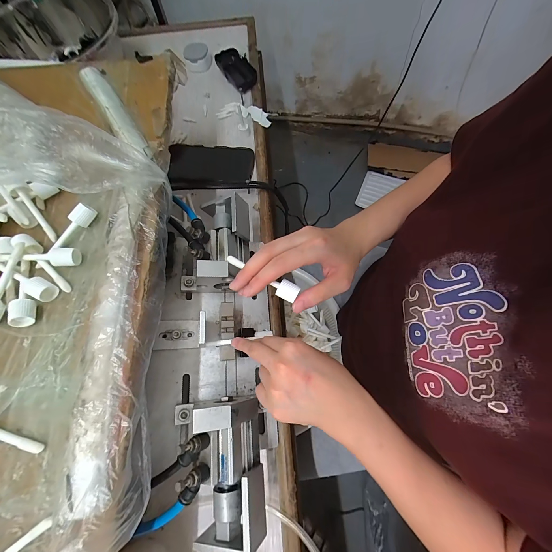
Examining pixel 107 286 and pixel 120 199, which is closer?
pixel 107 286

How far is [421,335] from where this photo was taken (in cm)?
23.9

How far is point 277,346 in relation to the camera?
246mm

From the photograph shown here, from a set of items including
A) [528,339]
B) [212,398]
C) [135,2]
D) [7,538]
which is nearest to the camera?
[528,339]

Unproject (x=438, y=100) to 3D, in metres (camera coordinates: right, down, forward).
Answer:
(0.735, -0.793, 1.140)

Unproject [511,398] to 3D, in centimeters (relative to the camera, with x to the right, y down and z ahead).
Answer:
(15.4, 8.0, 16.5)

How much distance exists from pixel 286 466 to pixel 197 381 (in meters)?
0.15

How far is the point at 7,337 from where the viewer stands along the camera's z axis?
9.49 inches

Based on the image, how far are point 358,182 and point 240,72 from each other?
943 mm

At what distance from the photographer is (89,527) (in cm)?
17.4

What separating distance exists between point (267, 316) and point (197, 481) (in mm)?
197

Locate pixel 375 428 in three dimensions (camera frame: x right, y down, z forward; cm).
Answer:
(8.9, 13.5, 22.4)

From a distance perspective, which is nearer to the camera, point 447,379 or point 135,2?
point 447,379

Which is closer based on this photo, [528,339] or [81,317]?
[528,339]

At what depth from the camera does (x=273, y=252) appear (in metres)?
0.24

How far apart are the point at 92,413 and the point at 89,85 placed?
0.38 metres

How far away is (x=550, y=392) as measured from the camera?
0.15 meters

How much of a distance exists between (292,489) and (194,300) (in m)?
0.26

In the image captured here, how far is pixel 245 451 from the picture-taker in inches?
10.34

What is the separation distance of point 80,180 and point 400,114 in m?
1.51

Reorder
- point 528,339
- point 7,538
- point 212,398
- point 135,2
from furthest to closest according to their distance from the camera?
point 135,2 > point 212,398 > point 7,538 > point 528,339

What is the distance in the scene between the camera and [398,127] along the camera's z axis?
1.34 m

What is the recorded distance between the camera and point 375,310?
352 mm
